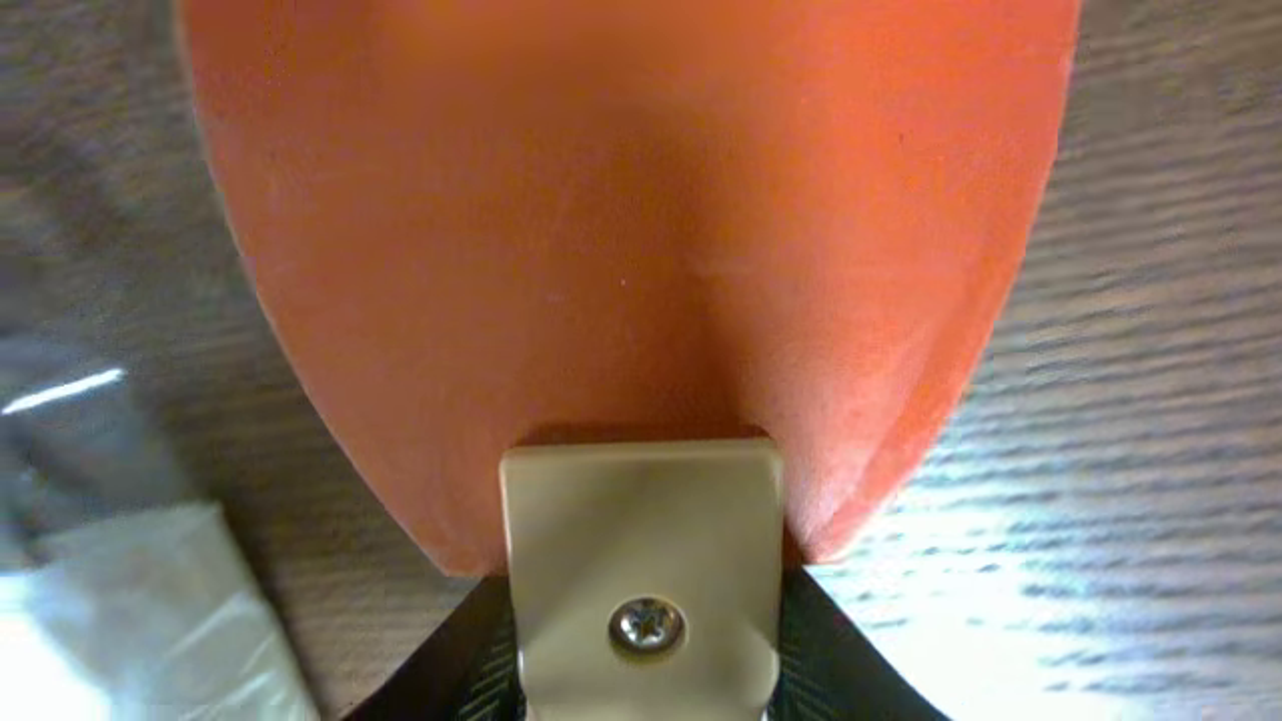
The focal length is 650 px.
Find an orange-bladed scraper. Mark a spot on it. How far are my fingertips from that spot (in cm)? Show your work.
Where the fingertips would meet: at (633, 596), depth ≈ 9.5 cm
Orange-bladed scraper: at (642, 239), depth ≈ 8.2 cm
Ahead = object depth − fingertip depth = 8.2 − 9.5 = -1.3 cm
Right of the fingertips ≈ 0.1 cm
Down from the fingertips ≈ -5.0 cm
Total distance = √(ahead² + right² + down²) = √((-1.3)² + 0.1² + (-5.0)²) = 5.2 cm
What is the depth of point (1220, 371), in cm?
8.9
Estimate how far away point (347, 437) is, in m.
0.093
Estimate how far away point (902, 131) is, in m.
0.080
